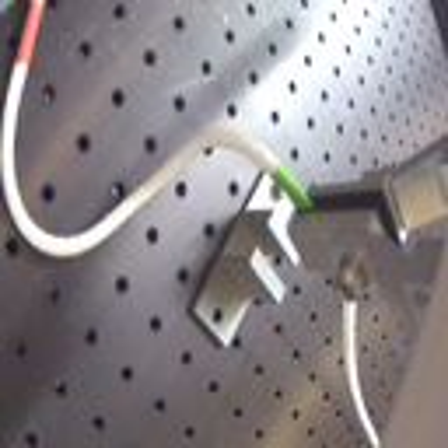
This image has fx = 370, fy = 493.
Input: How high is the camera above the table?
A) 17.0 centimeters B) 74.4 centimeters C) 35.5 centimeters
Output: A
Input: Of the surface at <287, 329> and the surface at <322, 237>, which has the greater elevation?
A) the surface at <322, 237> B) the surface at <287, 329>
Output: A
